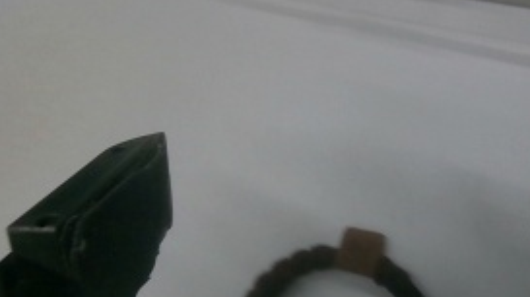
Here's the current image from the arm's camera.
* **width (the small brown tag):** 0.014 m.
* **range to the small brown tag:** 0.147 m.
